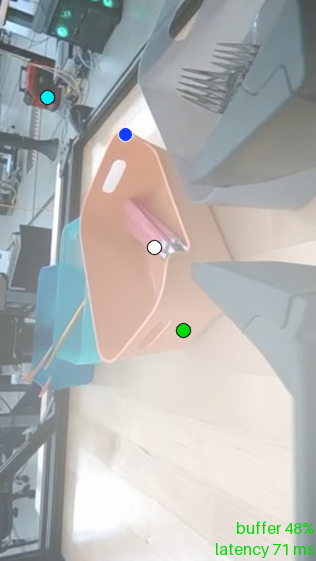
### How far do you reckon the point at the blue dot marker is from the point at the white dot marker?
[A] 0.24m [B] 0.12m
B

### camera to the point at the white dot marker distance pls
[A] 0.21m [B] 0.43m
B

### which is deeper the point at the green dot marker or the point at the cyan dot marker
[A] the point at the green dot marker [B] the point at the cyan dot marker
B

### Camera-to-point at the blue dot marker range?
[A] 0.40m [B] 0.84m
A

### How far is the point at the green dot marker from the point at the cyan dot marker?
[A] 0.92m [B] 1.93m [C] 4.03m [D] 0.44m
C

